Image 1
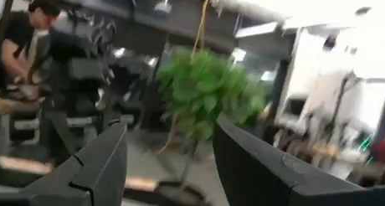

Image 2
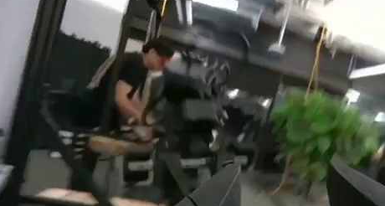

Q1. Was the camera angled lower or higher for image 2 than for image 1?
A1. Higher.

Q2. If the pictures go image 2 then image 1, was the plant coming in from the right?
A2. Yes.

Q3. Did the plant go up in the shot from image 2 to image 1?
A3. Yes.

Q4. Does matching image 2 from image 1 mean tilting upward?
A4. Yes.

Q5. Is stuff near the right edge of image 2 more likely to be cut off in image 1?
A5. No.

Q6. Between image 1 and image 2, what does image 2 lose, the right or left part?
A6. Right.

